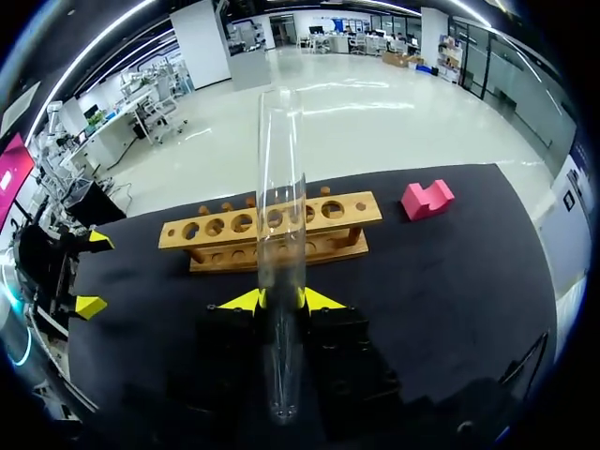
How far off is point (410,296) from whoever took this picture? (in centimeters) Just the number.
19.6
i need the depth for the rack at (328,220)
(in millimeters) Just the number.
179
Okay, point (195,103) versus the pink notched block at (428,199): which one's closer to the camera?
pink notched block at (428,199)
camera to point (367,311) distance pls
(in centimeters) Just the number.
19.7
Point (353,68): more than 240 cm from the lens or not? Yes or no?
yes
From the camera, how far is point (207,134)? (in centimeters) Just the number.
213.0
